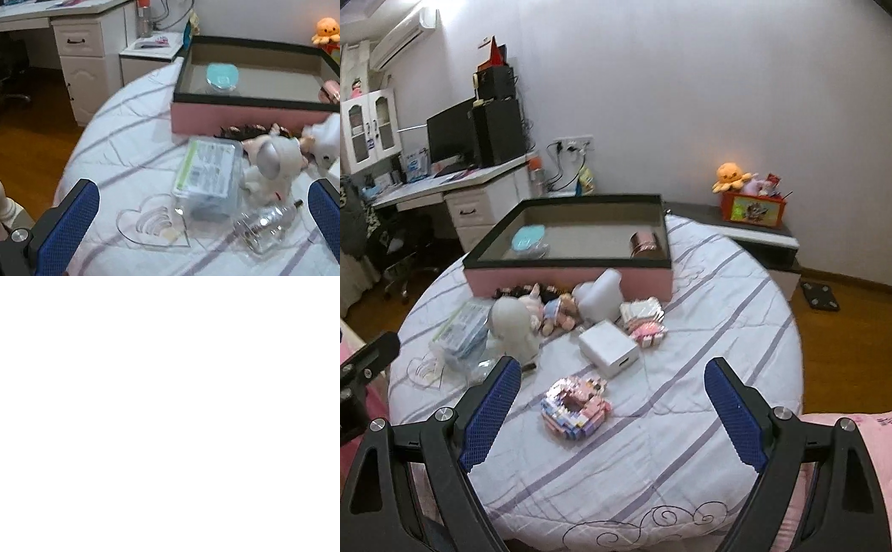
[request] What is the depth value of the white desk @ (42, 12), in mm? Leave out the unit.
[reply] 1081
[request] Can you measure pixel (326, 254) to the white desk @ (42, 12), in mm? Leave out the unit.
[reply] 1419
[request] How far is pixel (121, 57) from where the picture was taken, in mm? Leave out the unit.
[reply] 1296
[request] Say the depth of pixel (318, 44). (in mm) Leave out the unit.
[reply] 1125
[request] Pixel (137, 179) is how far from the camera, in mm? Leave out the unit.
[reply] 271
